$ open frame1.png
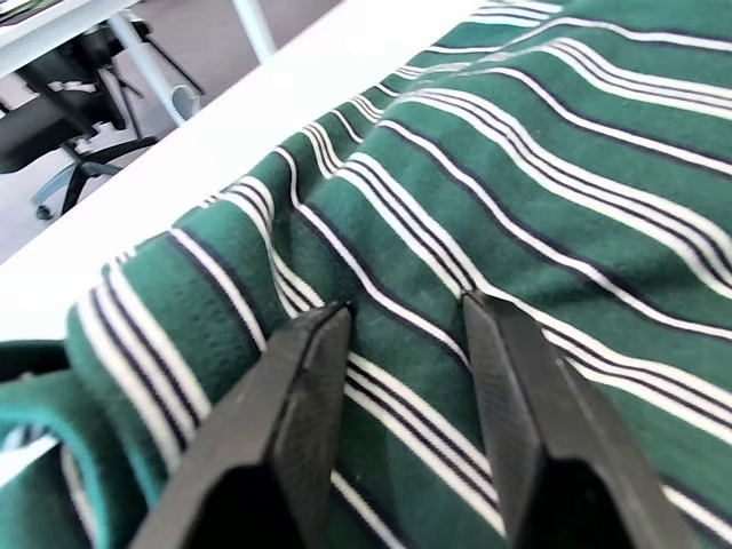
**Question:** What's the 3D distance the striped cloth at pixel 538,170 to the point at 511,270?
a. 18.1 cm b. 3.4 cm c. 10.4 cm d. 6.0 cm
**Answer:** b

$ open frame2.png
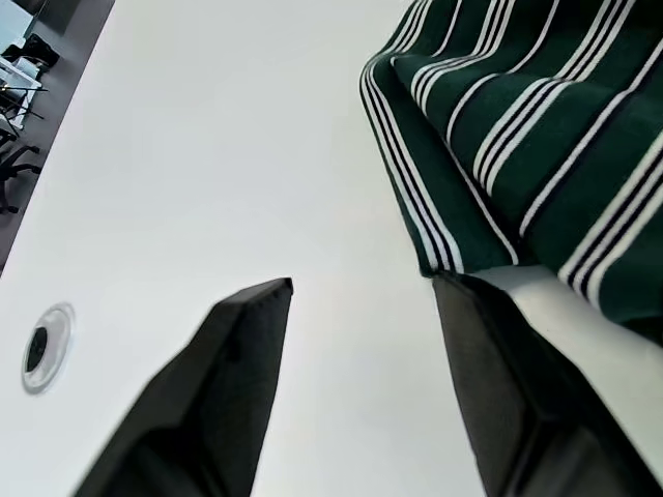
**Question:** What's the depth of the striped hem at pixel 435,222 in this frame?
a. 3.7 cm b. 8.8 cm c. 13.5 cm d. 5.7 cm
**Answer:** c

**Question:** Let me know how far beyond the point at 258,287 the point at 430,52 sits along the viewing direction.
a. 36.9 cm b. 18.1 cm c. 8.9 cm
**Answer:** c

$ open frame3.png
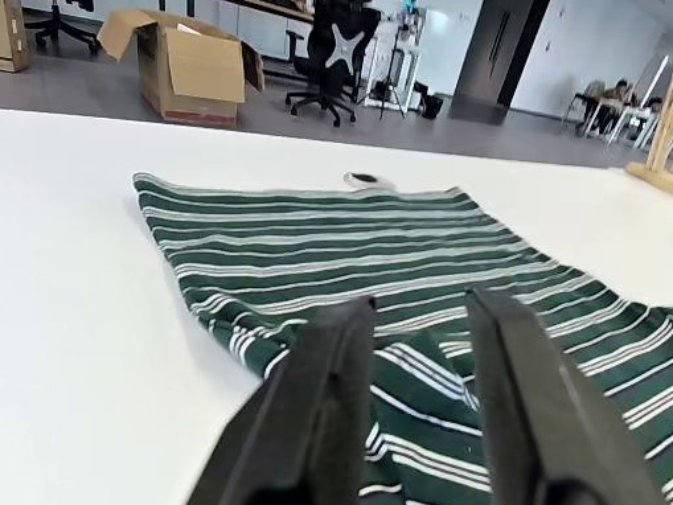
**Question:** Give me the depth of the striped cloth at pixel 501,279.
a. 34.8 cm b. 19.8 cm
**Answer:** a

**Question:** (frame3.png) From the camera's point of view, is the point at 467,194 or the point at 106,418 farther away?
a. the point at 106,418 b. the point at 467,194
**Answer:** b

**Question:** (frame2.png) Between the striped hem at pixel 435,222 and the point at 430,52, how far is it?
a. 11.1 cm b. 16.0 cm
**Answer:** a

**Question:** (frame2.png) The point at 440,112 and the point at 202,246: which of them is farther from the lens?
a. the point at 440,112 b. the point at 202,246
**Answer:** b

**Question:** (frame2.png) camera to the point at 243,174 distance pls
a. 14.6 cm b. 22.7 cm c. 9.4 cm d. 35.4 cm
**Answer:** b

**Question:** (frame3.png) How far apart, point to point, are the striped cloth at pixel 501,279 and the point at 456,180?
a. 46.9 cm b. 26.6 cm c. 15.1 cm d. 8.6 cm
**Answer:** b

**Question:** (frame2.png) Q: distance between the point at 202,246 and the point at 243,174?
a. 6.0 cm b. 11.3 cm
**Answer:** a

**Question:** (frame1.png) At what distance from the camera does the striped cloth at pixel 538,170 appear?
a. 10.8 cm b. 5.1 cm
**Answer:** a

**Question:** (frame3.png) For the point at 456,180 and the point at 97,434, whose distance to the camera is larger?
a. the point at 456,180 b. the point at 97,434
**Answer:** a

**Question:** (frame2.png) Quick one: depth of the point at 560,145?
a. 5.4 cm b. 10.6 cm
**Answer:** b

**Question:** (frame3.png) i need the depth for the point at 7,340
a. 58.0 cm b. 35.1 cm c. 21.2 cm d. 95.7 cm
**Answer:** c

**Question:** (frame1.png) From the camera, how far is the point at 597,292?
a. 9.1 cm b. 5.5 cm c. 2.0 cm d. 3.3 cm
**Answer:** a

